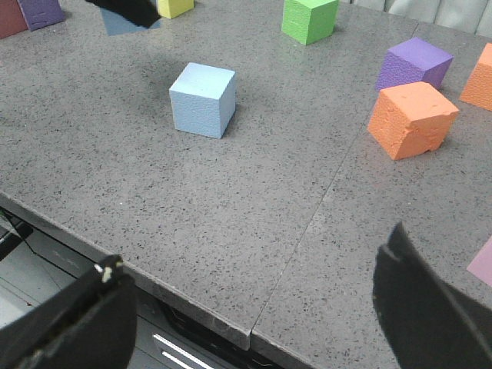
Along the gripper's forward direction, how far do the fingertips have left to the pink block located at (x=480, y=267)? 0.190 metres.
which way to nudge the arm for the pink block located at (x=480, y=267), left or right Right.
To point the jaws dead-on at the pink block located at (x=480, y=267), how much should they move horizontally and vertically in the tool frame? Right 0.204 metres, then down 0.123 metres.
